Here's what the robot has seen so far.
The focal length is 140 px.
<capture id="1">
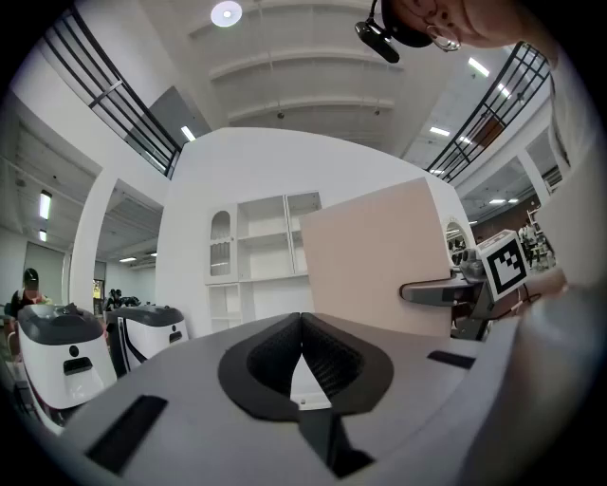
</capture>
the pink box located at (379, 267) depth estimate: 0.21 m.
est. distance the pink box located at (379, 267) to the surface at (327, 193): 1.21 m.
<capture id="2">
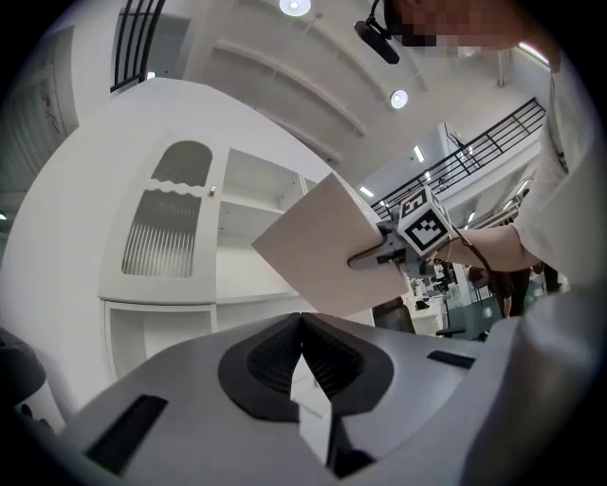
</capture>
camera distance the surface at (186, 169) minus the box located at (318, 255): 0.07 m.
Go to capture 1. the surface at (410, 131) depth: 2.90 m.
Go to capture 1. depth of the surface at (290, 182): 1.35 m.
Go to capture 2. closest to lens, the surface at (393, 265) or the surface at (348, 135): The surface at (393, 265).
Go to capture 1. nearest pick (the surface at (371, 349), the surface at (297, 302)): The surface at (371, 349).
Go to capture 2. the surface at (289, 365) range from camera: 0.09 m.
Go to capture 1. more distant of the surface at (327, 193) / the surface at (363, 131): The surface at (363, 131).
